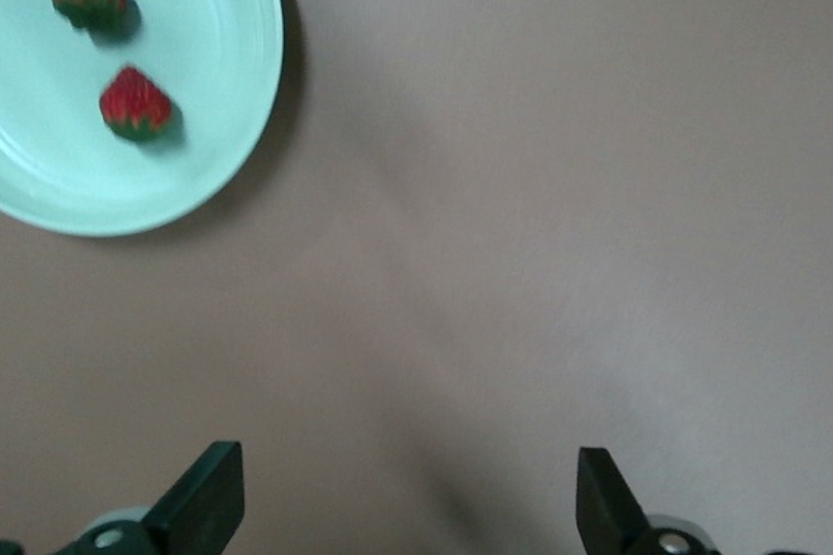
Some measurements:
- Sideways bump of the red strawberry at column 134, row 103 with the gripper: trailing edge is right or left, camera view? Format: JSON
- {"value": "right"}
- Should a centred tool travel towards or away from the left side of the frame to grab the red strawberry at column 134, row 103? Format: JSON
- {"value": "towards"}
